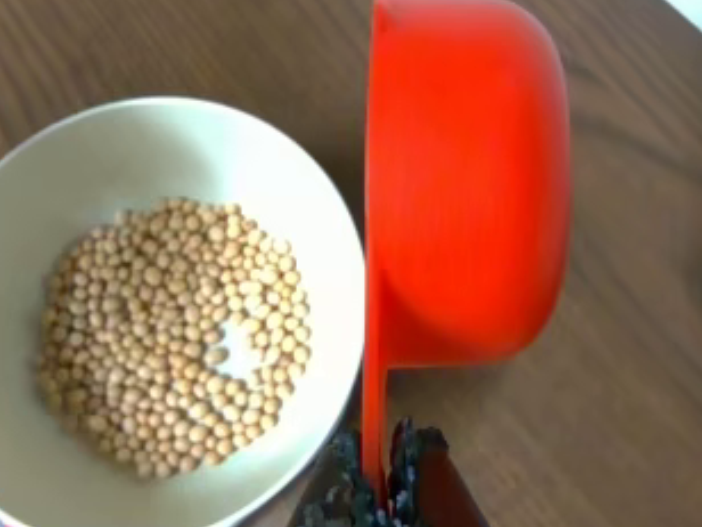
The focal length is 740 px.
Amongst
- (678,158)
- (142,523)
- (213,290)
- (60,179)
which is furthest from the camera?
(678,158)

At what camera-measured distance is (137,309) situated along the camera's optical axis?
1.071 ft

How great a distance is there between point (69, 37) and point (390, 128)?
0.384 meters

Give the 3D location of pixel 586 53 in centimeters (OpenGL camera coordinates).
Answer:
(13.0, 11.6, -40.2)

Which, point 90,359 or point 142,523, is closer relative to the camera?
point 142,523

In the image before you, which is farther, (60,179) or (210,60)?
(210,60)

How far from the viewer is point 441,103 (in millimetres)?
96

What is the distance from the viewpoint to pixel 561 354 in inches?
14.08

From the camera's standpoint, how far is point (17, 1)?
0.432m

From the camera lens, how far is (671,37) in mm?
401

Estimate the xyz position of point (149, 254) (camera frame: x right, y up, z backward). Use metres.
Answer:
(-0.090, 0.004, -0.334)

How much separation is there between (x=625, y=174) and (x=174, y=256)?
0.231 metres

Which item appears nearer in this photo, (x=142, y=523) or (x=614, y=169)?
(x=142, y=523)

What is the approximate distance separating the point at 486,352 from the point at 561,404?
26.8 cm

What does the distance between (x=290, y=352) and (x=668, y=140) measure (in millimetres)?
228

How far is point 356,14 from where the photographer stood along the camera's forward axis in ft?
1.370

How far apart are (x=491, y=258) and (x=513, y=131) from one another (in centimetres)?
1.7

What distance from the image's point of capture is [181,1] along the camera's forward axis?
426 millimetres

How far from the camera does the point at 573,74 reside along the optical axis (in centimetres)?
39.9

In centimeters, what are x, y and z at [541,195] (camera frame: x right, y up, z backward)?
(2.5, 0.9, -9.6)

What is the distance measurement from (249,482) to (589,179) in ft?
0.749

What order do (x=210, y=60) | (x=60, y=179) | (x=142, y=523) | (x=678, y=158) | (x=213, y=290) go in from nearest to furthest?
(x=142, y=523), (x=60, y=179), (x=213, y=290), (x=678, y=158), (x=210, y=60)

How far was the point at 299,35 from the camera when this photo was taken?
416mm
